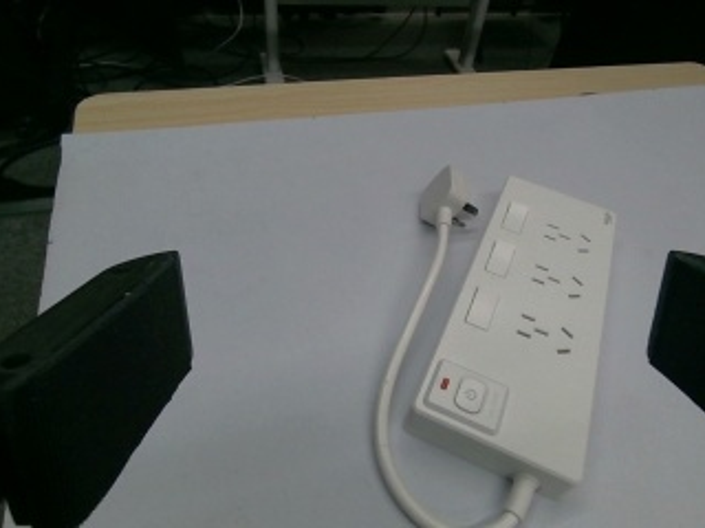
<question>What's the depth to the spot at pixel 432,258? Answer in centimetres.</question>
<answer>~30.4 cm</answer>
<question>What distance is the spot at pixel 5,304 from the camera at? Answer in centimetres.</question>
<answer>~103.9 cm</answer>
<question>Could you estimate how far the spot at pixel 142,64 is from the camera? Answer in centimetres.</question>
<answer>~163.1 cm</answer>
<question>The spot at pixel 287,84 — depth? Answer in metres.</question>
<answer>~0.495 m</answer>
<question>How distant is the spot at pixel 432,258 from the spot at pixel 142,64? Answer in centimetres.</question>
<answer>~165.8 cm</answer>
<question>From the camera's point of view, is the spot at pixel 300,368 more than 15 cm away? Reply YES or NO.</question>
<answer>YES</answer>
